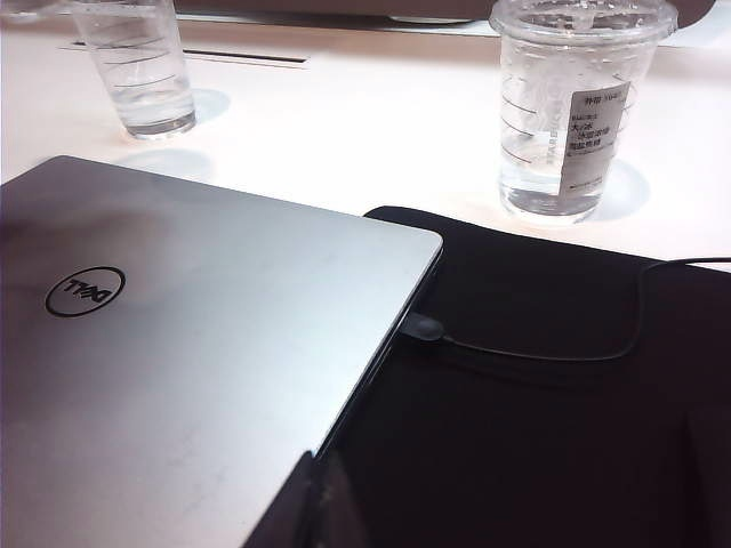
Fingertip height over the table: 11.0 centimeters.
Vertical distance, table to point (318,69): 0.0 centimeters.
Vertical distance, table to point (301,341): 2.5 centimeters.
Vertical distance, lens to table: 19.9 centimeters.
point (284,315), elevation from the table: 2.5 centimeters.
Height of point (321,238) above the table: 2.6 centimeters.
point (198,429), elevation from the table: 2.5 centimeters.
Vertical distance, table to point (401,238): 2.6 centimeters.
